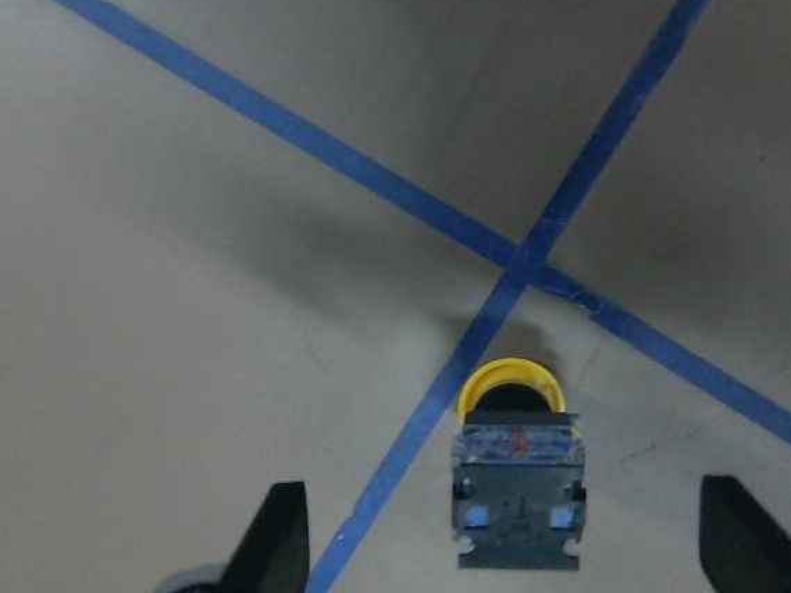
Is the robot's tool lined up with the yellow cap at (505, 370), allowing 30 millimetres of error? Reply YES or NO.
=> YES.
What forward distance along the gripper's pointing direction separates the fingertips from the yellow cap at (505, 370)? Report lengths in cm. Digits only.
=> 7.8
